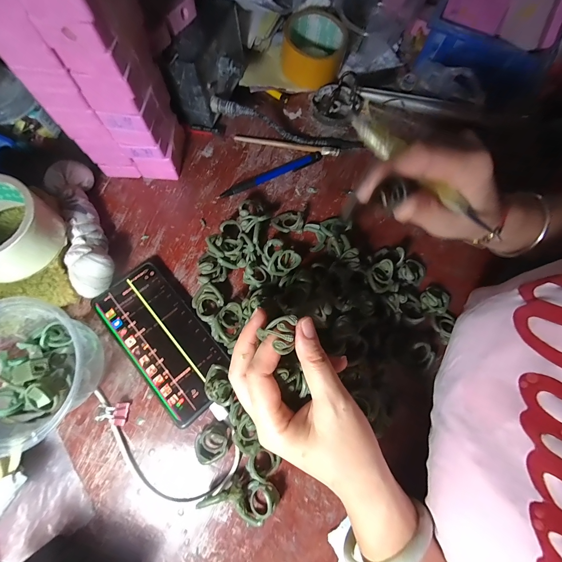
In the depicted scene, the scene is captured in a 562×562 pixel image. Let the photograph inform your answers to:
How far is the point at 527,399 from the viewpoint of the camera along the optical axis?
162 mm

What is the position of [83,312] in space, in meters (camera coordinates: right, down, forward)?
(-0.212, 0.033, 0.291)

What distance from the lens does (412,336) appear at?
29.0 centimetres

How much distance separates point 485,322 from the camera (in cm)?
19.8

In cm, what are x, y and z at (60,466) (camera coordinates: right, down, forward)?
(-20.0, 16.9, 24.6)

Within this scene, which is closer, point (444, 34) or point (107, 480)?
point (107, 480)

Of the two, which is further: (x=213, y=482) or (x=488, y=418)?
(x=213, y=482)

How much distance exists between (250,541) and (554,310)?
296mm

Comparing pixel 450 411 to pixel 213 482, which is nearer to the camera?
pixel 450 411

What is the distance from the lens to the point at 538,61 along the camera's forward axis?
35.2 centimetres

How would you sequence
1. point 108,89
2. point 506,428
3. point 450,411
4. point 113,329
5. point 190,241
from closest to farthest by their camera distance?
point 506,428 < point 450,411 < point 108,89 < point 113,329 < point 190,241

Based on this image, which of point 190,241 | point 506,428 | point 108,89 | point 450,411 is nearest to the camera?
point 506,428

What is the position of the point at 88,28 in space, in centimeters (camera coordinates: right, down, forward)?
(-13.2, -17.3, 18.6)

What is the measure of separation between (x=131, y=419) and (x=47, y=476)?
0.263 ft

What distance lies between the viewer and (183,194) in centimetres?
33.4

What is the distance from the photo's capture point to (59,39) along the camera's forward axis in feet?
0.641

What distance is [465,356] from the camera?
200 millimetres

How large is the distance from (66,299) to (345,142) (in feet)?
1.237

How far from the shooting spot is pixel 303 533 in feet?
0.788

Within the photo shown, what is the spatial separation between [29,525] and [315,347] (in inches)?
11.53

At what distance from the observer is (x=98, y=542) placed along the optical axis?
23.4 cm

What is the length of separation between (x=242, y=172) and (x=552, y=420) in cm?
35.8

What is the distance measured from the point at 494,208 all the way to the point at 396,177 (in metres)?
0.097
